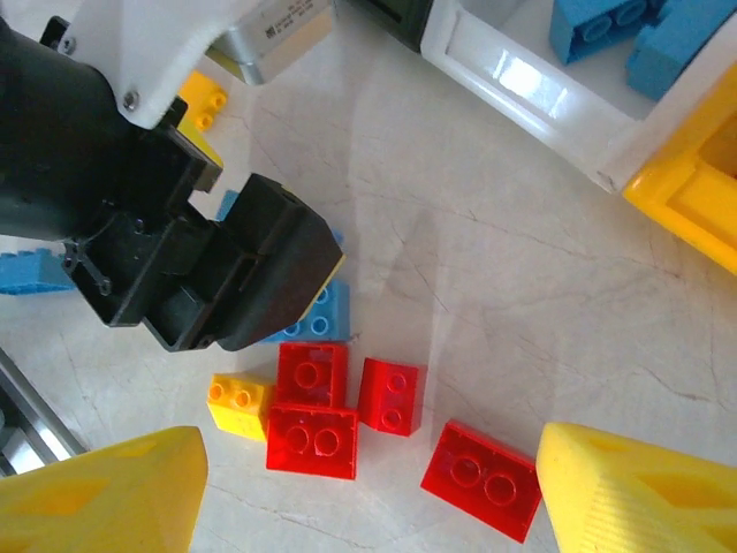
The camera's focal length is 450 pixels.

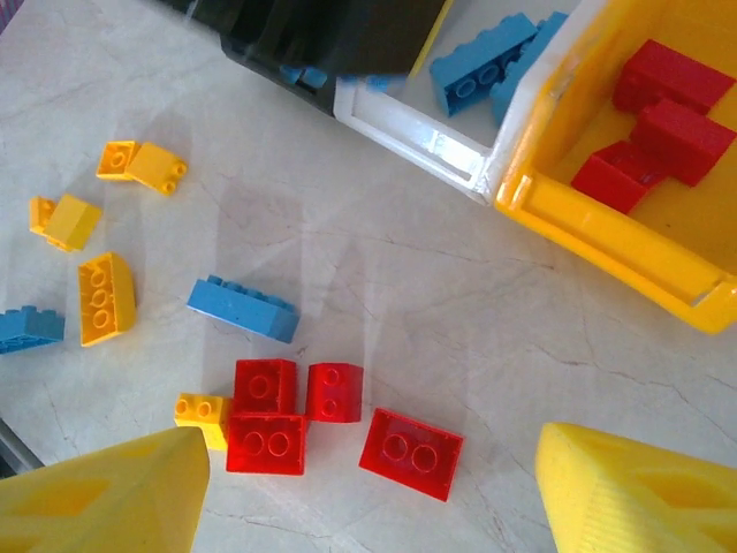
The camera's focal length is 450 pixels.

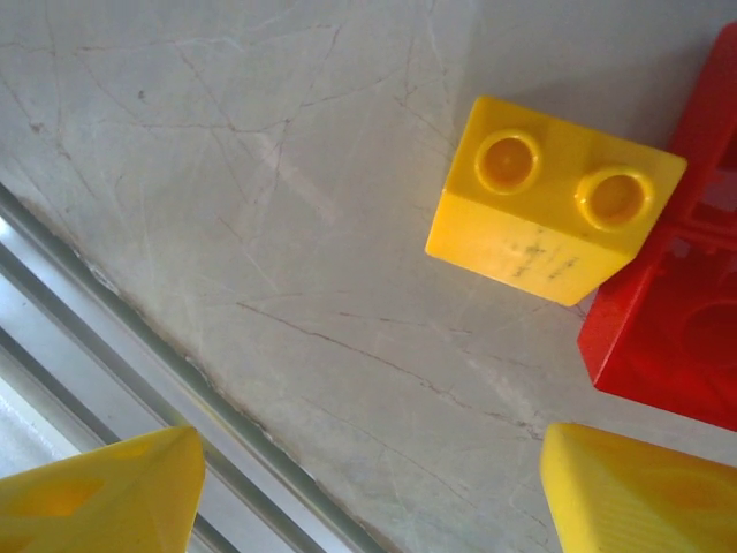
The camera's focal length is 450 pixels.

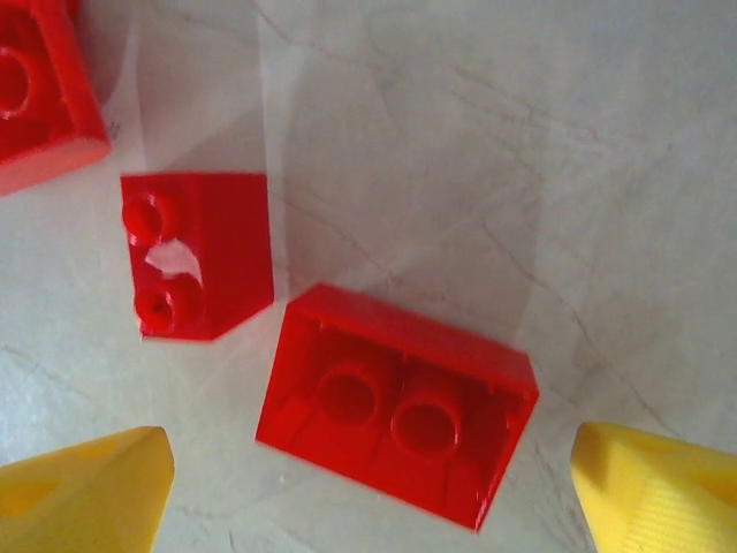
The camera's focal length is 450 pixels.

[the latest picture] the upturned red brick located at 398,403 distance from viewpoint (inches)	3
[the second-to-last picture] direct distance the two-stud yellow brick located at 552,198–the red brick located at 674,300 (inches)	1
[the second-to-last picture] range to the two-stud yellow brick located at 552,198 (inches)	3
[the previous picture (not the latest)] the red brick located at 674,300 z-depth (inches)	3
